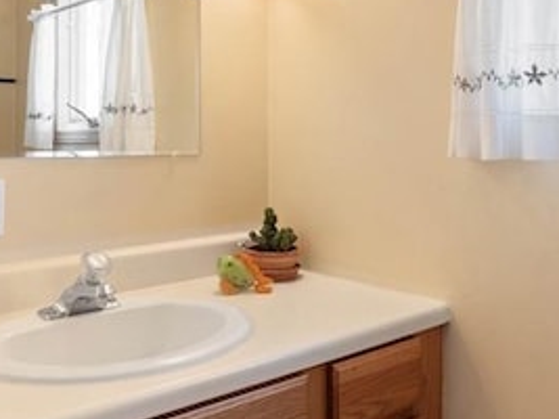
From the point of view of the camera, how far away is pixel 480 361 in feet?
4.72

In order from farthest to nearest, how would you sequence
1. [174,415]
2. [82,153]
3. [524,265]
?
[82,153], [524,265], [174,415]

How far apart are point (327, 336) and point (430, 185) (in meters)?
0.42

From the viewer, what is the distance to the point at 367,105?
160cm

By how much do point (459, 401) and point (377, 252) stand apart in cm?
36

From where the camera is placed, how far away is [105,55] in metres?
1.62

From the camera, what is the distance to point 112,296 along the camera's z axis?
4.83 feet

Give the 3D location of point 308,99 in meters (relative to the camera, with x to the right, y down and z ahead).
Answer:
(0.08, -0.28, 1.77)

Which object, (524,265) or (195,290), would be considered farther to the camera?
(195,290)

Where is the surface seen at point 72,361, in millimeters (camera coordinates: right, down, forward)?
(-392, 284, 1410)

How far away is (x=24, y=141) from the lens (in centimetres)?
153

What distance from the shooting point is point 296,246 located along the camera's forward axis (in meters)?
1.77

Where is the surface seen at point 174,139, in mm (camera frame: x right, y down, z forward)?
(-257, -179, 1749)

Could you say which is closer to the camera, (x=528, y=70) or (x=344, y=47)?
(x=528, y=70)

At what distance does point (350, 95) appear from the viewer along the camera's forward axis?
1.64 metres

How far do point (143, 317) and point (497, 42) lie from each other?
0.90 metres

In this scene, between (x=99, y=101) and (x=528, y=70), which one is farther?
(x=99, y=101)

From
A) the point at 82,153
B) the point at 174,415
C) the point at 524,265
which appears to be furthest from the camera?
the point at 82,153

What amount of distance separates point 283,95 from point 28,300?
2.62ft

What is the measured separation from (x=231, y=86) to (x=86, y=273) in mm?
637

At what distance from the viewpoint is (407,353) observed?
140 centimetres

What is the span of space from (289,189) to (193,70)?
0.40 metres

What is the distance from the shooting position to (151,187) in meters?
1.72
